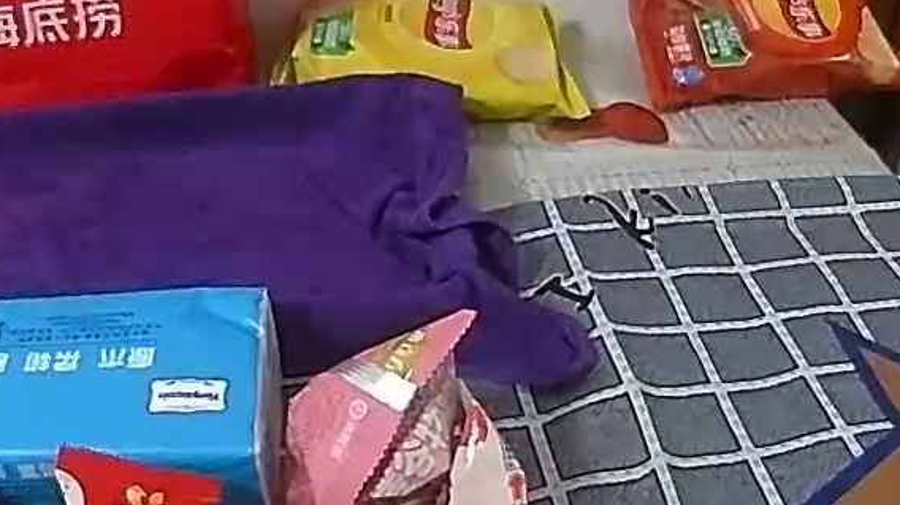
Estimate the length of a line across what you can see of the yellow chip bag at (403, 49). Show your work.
Actual span ≈ 16.5 cm
Endpoints: (295, 39), (565, 66)
Span in the image = √((565 - 295)² + (66 - 39)²) = 271 px
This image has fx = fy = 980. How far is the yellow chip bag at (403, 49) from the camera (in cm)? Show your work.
Depth = focal length × actual span / span in the image = 980 × 16.5 / 271 = 59.7 cm
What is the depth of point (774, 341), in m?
0.41
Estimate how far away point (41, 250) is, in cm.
48.8
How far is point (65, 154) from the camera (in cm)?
55.2
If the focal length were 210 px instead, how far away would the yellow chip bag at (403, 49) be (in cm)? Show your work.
Depth = focal length × actual span / span in the image = 210 × 16.5 / 271 = 12.8 cm
